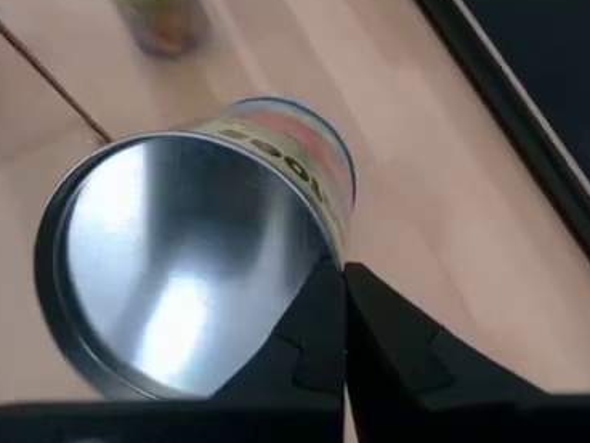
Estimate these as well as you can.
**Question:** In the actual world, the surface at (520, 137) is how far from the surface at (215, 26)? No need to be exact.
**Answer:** 27 cm

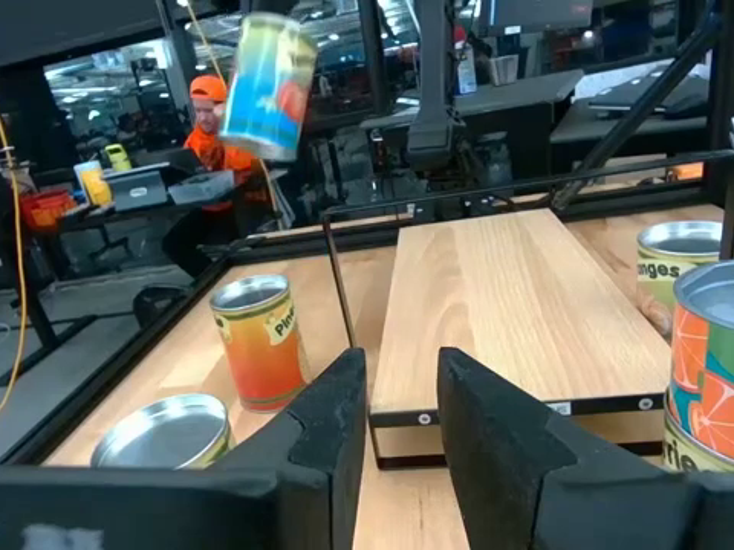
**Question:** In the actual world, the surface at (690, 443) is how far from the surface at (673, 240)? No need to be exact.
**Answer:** 23 cm

